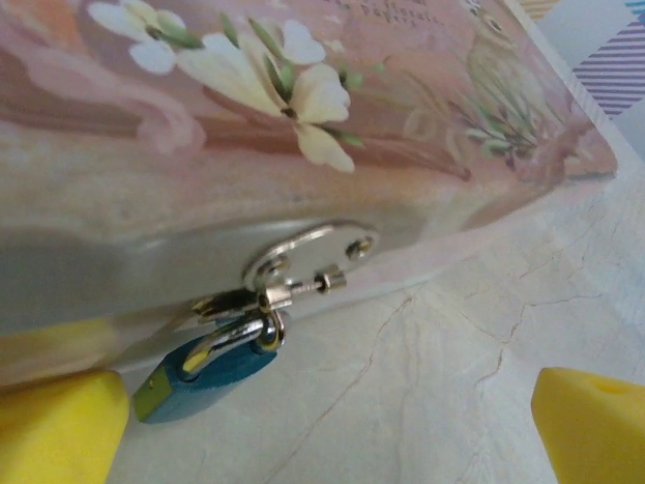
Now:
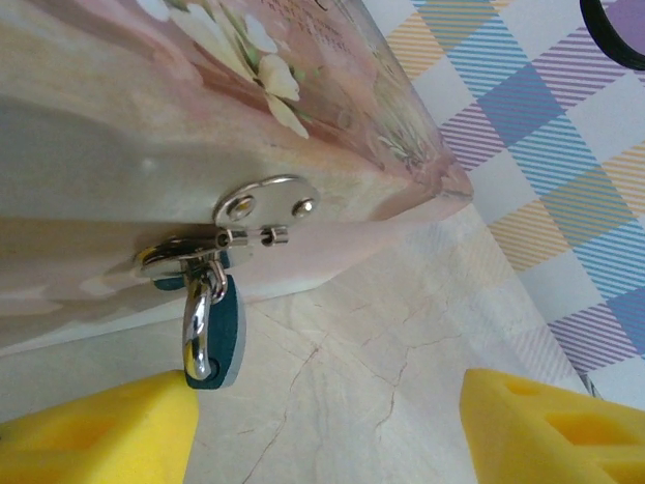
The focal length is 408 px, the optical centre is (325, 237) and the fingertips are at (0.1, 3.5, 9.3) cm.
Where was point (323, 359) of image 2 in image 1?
[416, 308]
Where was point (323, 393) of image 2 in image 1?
[415, 341]
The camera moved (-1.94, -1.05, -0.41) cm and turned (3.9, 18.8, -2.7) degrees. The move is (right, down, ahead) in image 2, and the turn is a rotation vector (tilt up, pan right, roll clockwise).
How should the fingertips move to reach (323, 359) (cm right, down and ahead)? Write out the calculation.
Same point in image 1: (416, 308)
Lens distortion: small
Without the rotation = (416, 308) rotated by (-3.9, -18.8, 2.7) degrees = (277, 337)
Disparity in x = 277 - 323 = -46 px
Pixels from centre = 277 - 325 = -48 px
Depth = (focal length × move right - pixels from centre × move ahead) / disparity = (408 × (-1.94) - (-48) × (-0.41)) / (-46) = (-791.52 - 19.68) / (-46) = -811.2 / (-46) = 17.6 cm
Right of the camera = (x - centre x) × depth / focal length = (323 - 325) × 17.6 / 408 = -0.1 cm
Down from the camera = (y - centre y) × depth / focal length = (359 - 237) × 17.6 / 408 = 5.3 cm
From the fingertips = (right, down, depth) - fingertips = (-0.1, 5.3, 17.6) - (0.1, 3.5, 9.3) = (-0.2, 1.8, 8.3) cm
Between the fingers? no
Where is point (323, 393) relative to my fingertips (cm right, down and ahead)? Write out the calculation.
Same point in image 1: (415, 341)
Lens distortion: small
Without the rotation = (415, 341) rotated by (-3.9, -18.8, 2.7) degrees = (274, 370)
Disparity in x = 274 - 323 = -49 px
Pixels from centre = 274 - 325 = -51 px
Depth = (focal length × move right - pixels from centre × move ahead) / disparity = (408 × (-1.94) - (-51) × (-0.41)) / (-49) = (-791.52 - 20.91) / (-49) = -812.43 / (-49) = 16.6 cm
Right of the camera = (x - centre x) × depth / focal length = (323 - 325) × 16.6 / 408 = -0.1 cm
Down from the camera = (y - centre y) × depth / focal length = (393 - 237) × 16.6 / 408 = 6.3 cm
From the fingertips = (right, down, depth) - fingertips = (-0.1, 6.3, 16.6) - (0.1, 3.5, 9.3) = (-0.2, 2.8, 7.3) cm
Between the fingers? no
